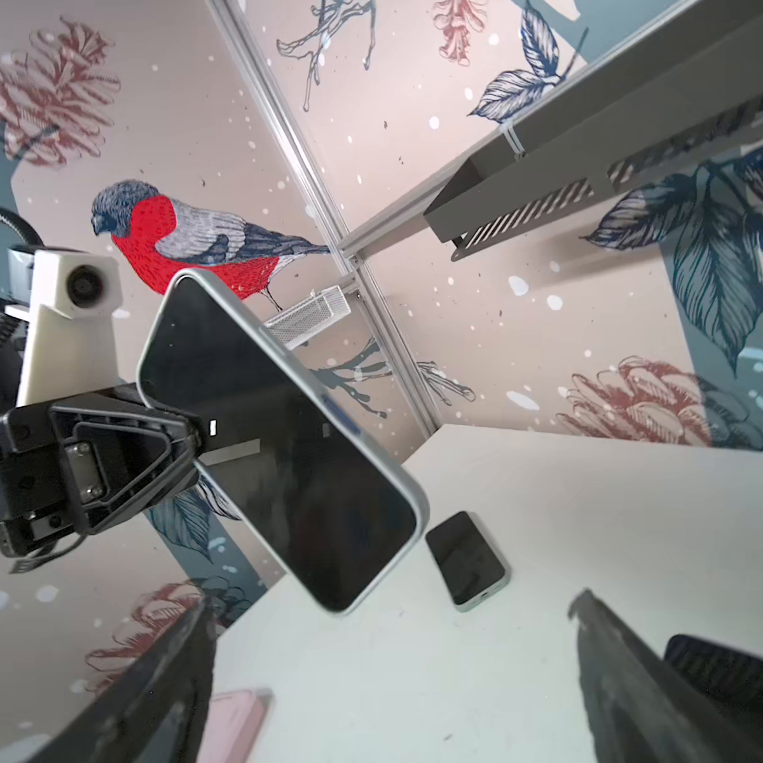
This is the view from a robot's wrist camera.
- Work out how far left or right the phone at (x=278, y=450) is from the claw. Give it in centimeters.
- It comes to 5.3cm to the left.
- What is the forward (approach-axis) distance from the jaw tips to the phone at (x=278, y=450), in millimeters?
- 94mm forward.
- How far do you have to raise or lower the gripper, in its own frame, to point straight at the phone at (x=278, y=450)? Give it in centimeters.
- The gripper should go 2.5cm down.
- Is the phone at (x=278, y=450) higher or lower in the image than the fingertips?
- In the image, the phone at (x=278, y=450) appears higher than the fingertips.
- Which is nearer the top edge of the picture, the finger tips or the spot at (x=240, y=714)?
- The finger tips are closer to the top edge than the spot at (x=240, y=714).
